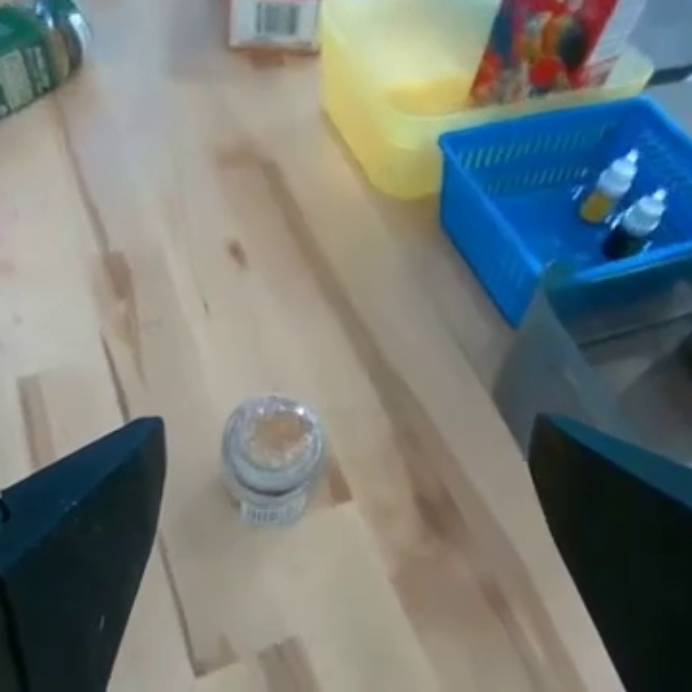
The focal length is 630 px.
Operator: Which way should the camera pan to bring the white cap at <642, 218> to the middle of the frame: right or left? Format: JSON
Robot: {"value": "right"}
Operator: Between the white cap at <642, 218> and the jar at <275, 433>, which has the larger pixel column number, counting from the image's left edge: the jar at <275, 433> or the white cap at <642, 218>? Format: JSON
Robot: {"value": "the white cap"}
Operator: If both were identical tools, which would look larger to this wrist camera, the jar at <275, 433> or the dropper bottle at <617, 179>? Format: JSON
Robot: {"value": "the jar"}
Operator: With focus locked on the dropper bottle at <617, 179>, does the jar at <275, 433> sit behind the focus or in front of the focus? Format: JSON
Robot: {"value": "in front of the focus"}
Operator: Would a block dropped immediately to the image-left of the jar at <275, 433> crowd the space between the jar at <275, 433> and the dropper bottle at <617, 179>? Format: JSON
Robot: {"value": "no"}
